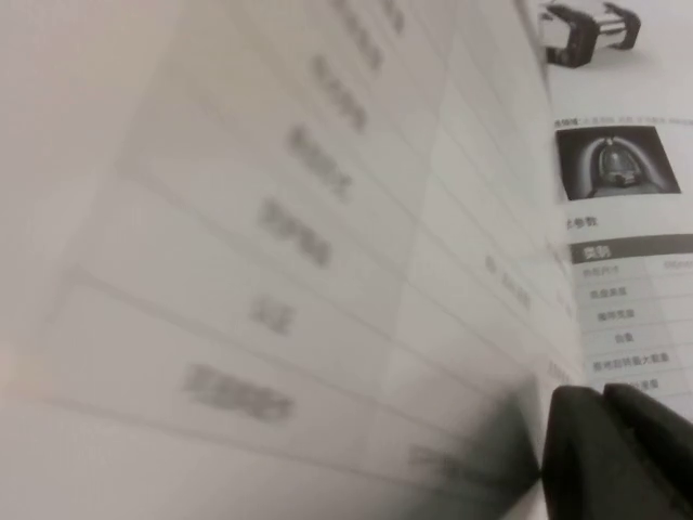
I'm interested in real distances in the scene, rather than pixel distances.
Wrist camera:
Query: So how far is point (669,119) from point (578,54)? Roughly is fine. Spell it out.
Result: Fifty-three millimetres.
Query: How far back from the lens is point (578,54)? Roughly is fine. Spell it out.
Result: Three hundred eighteen millimetres.
Query: For the log: distance between point (607,469) and point (571,30)? Roughly is fine. Spell it out.
Result: Two hundred eighty-eight millimetres.
Query: Quick one: depth of point (669,119)? Roughly is fine. Spell it out.
Result: Three hundred four millimetres.
Query: Say how far point (658,317) is from point (632,372). Roughly is fine. Spell it out.
Result: Twenty-seven millimetres.
Query: Compare the depth of point (571,30) and point (632,372). Which is farther?
Result: Point (571,30).
Query: Next: point (575,76) or point (658,317), which is closer to the camera?
Result: Point (658,317).
